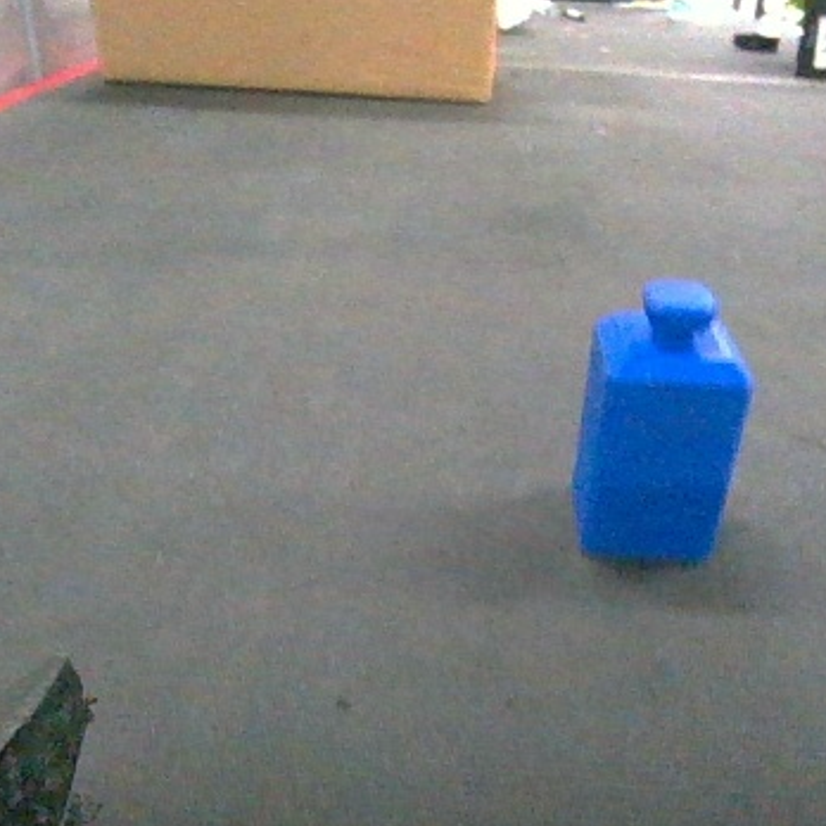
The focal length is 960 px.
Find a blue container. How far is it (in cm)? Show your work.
Position in the image: (670, 383)
Edge pixels: (647, 558), (682, 280)
Size in the image = √((682 - 647)² + (558 - 280)²) = 280 px
Physical size ≈ 9.4 cm
Depth = focal length × physical size / size in the image = 960 × 9.4 / 280 = 32.2 cm
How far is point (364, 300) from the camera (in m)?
0.55
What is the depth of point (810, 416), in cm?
43.7
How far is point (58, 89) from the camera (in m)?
1.10
